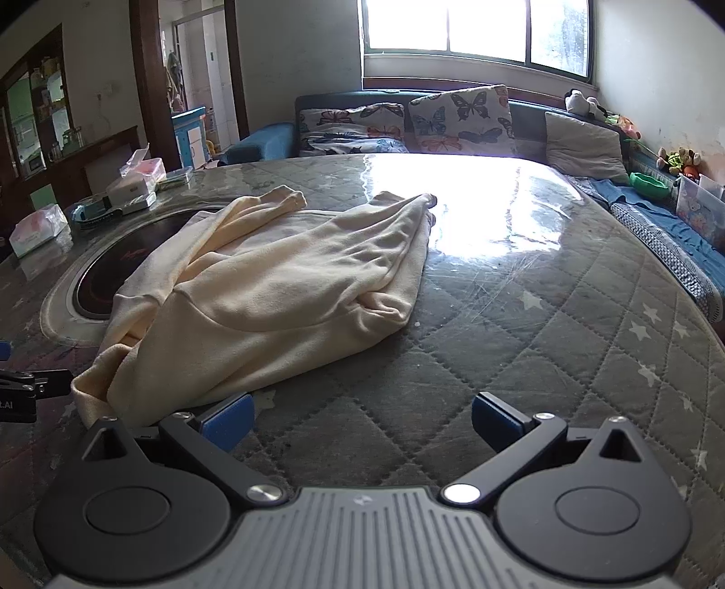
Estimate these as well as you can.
Query: What's the distance to pixel (112, 129) from the camera position?
Result: About 179.2cm.
Query: What's the distance to pixel (377, 540) from the camera position?
Result: About 4.6cm.
Query: What's the distance to pixel (210, 83) from the camera position?
Result: About 318.2cm.
Query: What's the distance to pixel (635, 271) from the camera position?
Result: About 27.1cm.
Query: What's the distance to pixel (504, 441) from the camera position?
Result: About 9.7cm.
Query: What's the distance to pixel (554, 451) from the camera position?
Result: About 7.2cm.
